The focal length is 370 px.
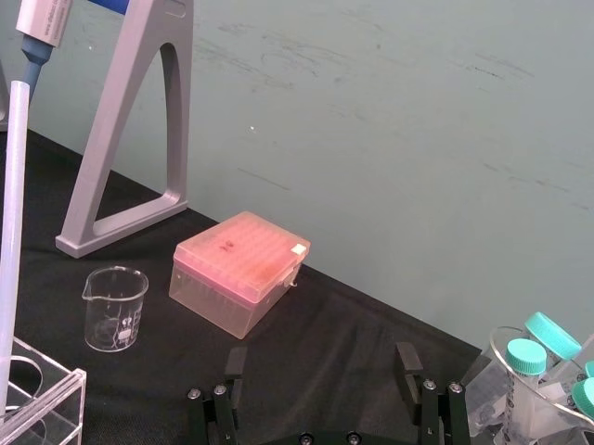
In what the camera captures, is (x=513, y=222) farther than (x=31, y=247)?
Yes

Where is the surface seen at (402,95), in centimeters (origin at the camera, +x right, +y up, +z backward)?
(16.6, 21.6, -59.2)

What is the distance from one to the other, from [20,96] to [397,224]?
1.928ft

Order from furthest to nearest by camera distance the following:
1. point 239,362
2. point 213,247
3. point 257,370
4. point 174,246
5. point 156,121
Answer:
point 156,121 → point 174,246 → point 213,247 → point 257,370 → point 239,362

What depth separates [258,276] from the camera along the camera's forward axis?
0.299 metres

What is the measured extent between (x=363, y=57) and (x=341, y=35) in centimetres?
5.1

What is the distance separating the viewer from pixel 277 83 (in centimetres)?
65.0

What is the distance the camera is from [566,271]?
596 mm

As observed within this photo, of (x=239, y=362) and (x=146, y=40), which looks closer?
(x=239, y=362)

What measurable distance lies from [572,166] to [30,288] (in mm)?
691

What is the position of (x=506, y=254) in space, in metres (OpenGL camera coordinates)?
(0.350, -0.044, -0.618)

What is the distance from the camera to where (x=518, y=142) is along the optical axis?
22.08 inches

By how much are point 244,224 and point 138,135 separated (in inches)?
20.81

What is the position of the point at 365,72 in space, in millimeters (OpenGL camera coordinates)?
(106, 257, -599)

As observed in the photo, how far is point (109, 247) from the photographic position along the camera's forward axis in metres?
0.349

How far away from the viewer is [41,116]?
849mm

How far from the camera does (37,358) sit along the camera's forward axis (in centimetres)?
16.1

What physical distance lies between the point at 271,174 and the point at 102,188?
0.421 metres

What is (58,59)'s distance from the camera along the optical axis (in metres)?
0.781

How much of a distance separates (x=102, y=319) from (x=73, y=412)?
7.8cm

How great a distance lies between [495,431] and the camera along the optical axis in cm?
23.8

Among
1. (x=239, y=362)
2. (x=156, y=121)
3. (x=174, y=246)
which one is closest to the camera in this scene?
(x=239, y=362)
